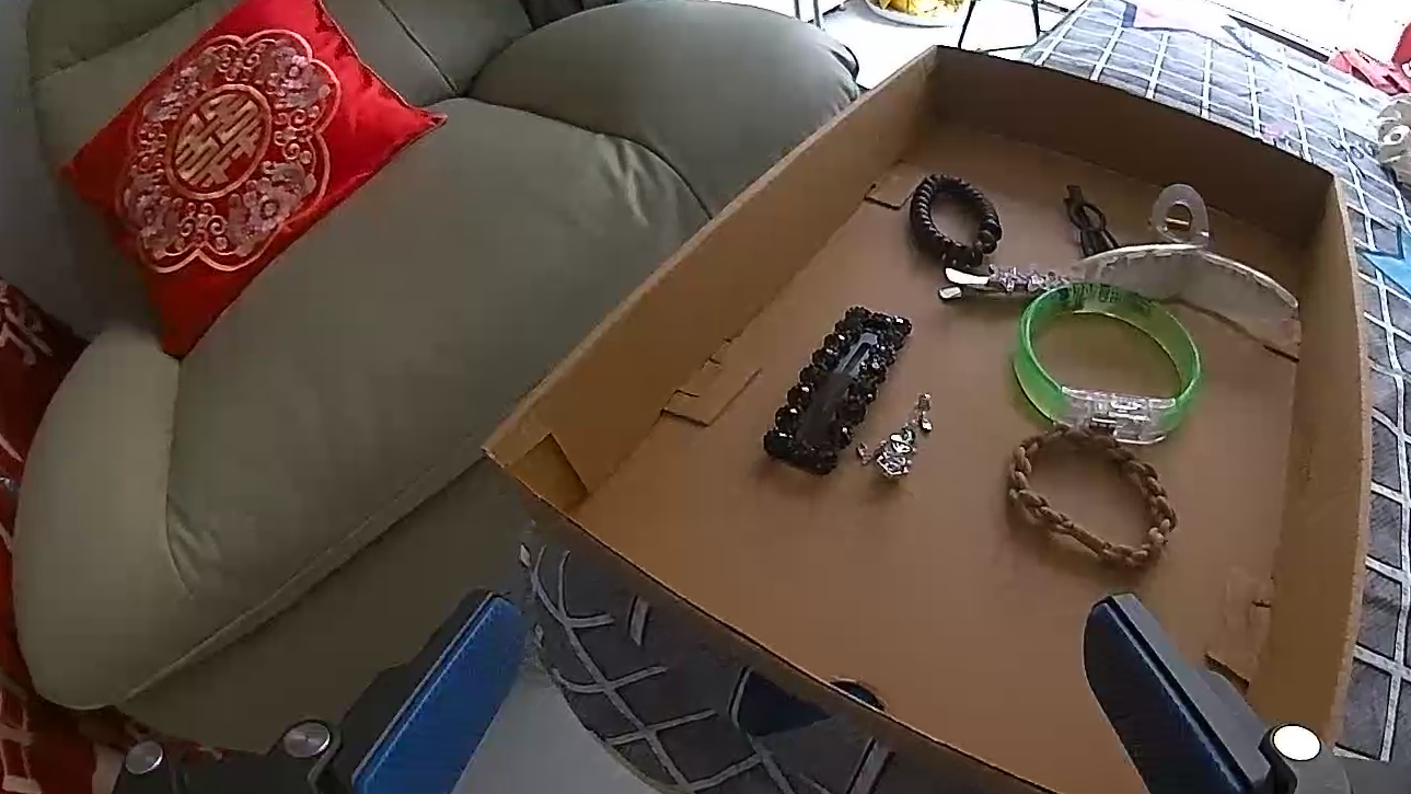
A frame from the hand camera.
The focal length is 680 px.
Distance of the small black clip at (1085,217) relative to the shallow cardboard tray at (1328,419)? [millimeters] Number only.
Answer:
160
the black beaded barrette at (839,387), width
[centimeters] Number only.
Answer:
3.0
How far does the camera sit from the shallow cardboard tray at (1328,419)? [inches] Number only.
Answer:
7.6
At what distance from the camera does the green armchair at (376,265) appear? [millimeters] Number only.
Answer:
482
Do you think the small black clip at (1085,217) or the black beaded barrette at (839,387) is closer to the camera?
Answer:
black beaded barrette
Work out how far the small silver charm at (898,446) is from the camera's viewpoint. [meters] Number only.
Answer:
0.230
